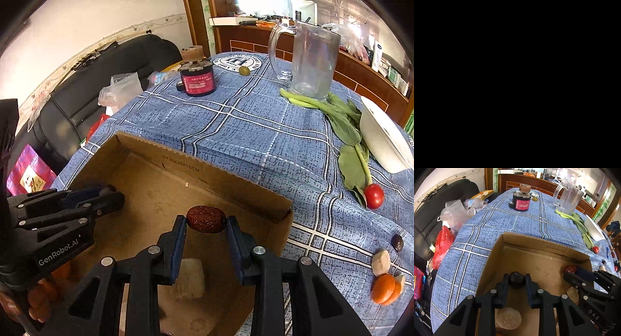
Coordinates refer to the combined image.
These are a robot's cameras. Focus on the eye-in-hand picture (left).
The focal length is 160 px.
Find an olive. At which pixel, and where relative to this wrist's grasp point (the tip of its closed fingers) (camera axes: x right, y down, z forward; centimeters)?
(244, 70), offset (8.3, -26.5, 14.4)

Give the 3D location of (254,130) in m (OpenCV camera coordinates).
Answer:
(0.064, -0.060, 0.188)

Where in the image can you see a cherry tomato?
[373,194]

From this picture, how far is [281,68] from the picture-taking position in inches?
11.33

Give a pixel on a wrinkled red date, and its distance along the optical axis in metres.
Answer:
[206, 219], 0.112 metres

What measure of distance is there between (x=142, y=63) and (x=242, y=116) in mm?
978

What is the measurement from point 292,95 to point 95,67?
1.03 m

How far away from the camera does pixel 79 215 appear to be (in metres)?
0.09

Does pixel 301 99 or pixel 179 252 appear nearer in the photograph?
pixel 179 252

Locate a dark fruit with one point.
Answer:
[397,243]

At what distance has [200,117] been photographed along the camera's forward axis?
0.703ft

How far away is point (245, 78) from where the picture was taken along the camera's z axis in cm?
27.0

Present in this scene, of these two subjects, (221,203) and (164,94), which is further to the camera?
(164,94)

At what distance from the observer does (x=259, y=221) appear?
0.13m

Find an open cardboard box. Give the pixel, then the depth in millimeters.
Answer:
[233, 186], 120 millimeters

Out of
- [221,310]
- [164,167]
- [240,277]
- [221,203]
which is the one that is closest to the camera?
[240,277]

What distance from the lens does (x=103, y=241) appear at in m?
0.13

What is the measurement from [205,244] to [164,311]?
0.07 m

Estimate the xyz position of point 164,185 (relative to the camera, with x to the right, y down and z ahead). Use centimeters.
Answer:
(-4.1, 0.8, 16.1)

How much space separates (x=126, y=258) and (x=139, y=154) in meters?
0.12

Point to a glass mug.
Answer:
[310,59]

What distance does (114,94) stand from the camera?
487mm

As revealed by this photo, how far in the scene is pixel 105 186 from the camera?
15.2 centimetres
